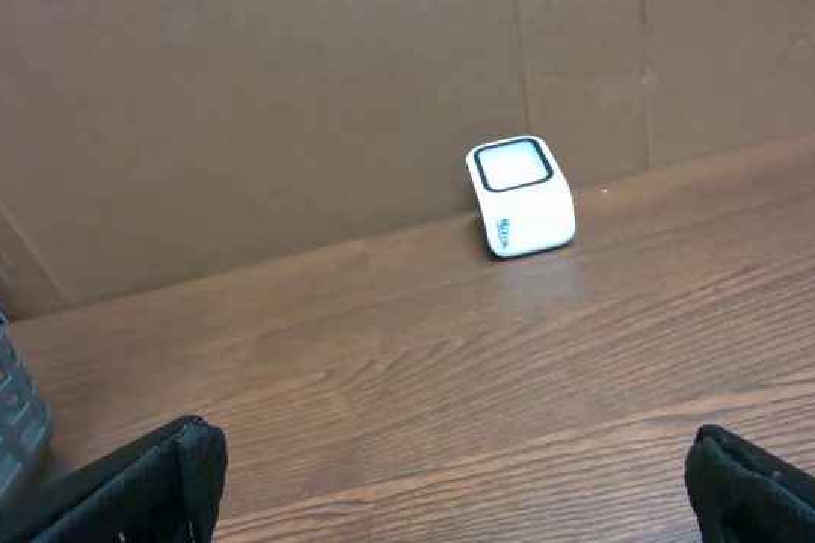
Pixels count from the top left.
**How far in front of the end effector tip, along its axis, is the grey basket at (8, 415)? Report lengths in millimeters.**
Along the tool axis, the grey basket at (8, 415) sits beyond the tool tip by 162 mm.

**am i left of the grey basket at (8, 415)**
nope

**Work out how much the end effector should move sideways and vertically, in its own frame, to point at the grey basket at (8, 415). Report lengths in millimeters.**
Aligning the claw with the grey basket at (8, 415) in the gripper's frame takes 278 mm to the left and 141 mm down.

